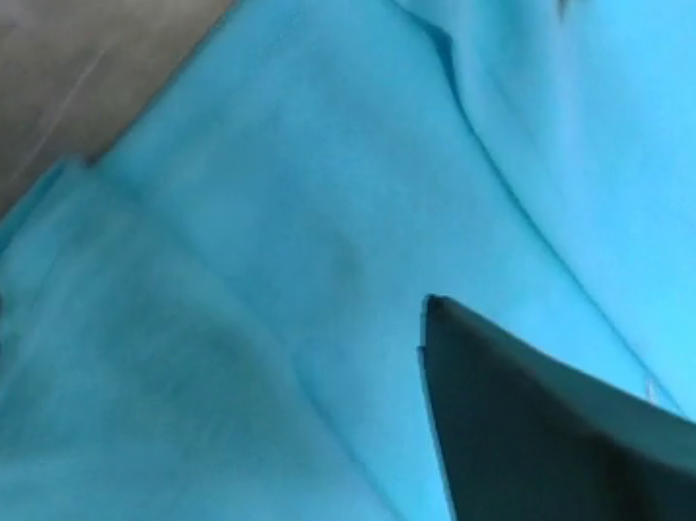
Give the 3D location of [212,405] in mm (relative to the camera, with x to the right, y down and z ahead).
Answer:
(-34, 36, 190)

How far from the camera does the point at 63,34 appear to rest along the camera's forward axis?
14.5cm

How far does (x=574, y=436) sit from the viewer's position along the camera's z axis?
0.288 ft

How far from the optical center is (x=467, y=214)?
0.202 metres

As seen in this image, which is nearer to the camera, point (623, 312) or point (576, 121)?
point (576, 121)

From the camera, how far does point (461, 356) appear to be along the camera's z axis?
130 millimetres

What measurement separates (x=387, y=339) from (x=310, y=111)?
66 millimetres

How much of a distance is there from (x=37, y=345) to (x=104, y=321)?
0.016 m

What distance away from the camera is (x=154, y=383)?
181mm

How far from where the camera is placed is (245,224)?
17.6cm

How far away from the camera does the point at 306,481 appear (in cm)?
21.1

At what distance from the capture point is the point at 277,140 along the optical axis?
0.565 feet

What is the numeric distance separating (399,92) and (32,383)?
0.358 feet

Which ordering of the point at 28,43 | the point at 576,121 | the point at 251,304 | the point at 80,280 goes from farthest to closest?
1. the point at 576,121
2. the point at 251,304
3. the point at 80,280
4. the point at 28,43

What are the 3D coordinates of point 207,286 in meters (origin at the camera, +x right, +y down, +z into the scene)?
(-0.033, 0.006, 0.178)

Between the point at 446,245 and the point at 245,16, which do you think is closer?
the point at 245,16

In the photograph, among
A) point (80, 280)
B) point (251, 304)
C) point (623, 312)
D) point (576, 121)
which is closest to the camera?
point (80, 280)

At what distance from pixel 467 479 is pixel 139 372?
0.086 m

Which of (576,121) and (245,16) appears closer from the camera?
(245,16)

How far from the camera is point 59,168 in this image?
0.502 feet

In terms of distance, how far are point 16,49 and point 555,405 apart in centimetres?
11.8

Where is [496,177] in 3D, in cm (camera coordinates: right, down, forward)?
(3.7, -2.1, 20.2)
